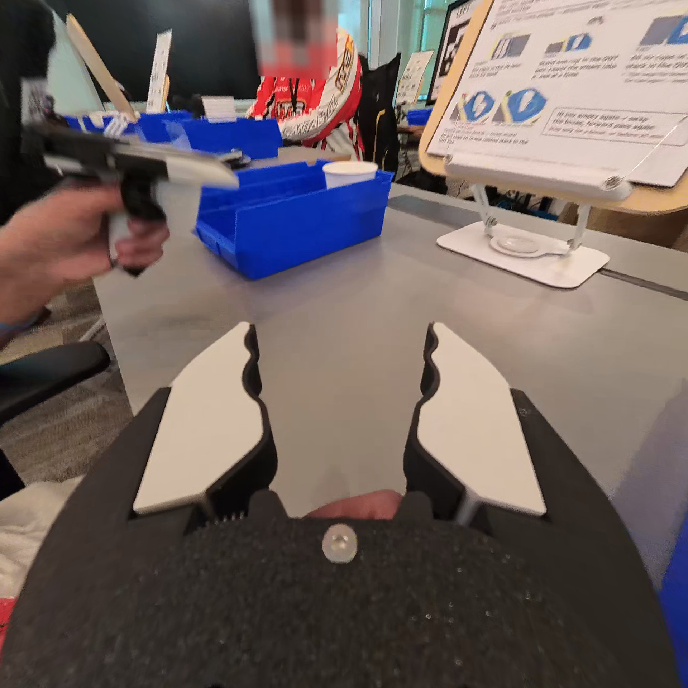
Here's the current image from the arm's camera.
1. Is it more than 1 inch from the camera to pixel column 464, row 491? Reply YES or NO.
YES.
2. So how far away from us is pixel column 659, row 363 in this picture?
11.0 inches, roughly.
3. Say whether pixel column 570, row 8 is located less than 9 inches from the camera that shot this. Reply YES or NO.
NO.
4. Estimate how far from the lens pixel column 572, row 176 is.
It's roughly 12.1 inches from the lens.
